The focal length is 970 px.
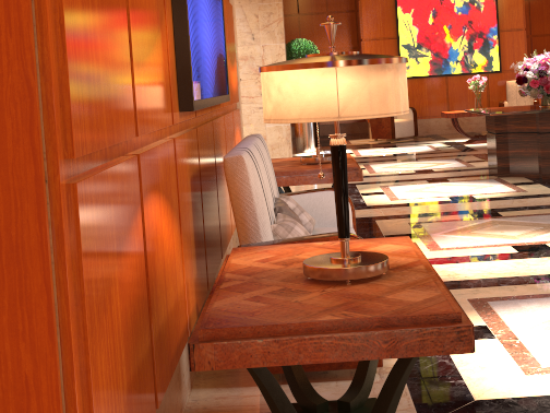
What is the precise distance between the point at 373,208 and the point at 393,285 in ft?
20.3

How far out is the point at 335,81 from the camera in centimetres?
273

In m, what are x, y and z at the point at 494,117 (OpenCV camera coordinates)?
(2.45, -0.99, 10.65)

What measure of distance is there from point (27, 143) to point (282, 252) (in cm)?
170

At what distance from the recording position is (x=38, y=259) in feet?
6.45

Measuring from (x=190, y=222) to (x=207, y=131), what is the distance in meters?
1.04

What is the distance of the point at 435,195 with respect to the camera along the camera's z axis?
9.63 metres

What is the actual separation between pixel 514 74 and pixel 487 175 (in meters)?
8.25

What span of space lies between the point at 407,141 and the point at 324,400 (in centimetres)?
1446

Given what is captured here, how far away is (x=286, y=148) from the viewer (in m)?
14.3

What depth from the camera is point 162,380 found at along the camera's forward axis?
9.84ft

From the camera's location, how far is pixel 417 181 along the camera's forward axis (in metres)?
10.9

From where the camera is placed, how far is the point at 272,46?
14.1 meters

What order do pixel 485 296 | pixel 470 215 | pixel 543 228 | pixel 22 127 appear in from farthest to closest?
pixel 470 215 → pixel 543 228 → pixel 485 296 → pixel 22 127

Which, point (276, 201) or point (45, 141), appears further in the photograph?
point (276, 201)

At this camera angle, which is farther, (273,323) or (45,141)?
(273,323)

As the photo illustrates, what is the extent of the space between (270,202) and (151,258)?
5.21ft

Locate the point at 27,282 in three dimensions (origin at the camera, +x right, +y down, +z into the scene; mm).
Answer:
(-493, 150, 1971)

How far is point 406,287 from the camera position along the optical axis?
281cm

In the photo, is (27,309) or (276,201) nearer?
(27,309)

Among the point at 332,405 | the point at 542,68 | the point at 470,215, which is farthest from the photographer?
the point at 542,68

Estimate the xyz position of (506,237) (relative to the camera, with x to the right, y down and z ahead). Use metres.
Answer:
(1.67, 0.22, 6.96)

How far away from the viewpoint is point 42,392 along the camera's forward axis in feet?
6.56
